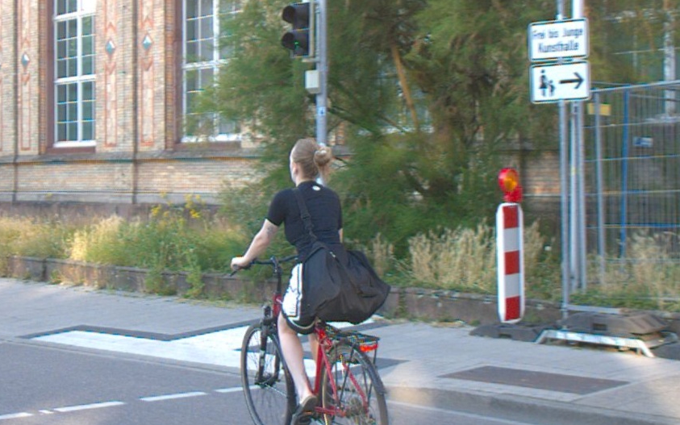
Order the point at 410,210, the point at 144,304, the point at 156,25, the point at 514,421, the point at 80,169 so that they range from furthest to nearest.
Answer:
the point at 80,169 > the point at 156,25 > the point at 144,304 > the point at 410,210 > the point at 514,421

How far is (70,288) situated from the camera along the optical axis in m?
17.3

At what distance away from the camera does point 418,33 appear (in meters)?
15.9

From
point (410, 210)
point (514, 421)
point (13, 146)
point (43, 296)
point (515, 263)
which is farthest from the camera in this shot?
point (13, 146)

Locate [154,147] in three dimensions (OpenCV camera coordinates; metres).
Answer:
(-3.77, -1.25, 26.28)

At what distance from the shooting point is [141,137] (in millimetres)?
26619

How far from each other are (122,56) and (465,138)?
12721mm

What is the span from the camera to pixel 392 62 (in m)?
16.6

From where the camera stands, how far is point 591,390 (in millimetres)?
9421

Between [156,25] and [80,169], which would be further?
[80,169]

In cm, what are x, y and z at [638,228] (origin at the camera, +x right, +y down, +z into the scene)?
(345, 17, 1568)

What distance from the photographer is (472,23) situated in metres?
14.0

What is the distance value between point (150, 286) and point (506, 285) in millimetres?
4621

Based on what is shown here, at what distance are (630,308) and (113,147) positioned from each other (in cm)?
1738

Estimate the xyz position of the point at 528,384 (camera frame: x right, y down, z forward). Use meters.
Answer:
(1.35, 1.18, 9.70)

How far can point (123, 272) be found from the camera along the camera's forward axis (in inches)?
664

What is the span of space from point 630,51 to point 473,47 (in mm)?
1815

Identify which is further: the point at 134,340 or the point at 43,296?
the point at 43,296

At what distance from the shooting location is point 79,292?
16.8m

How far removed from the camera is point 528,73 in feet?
44.1

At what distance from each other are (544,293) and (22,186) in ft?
64.0

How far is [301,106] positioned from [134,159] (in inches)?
457

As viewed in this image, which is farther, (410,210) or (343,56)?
(343,56)
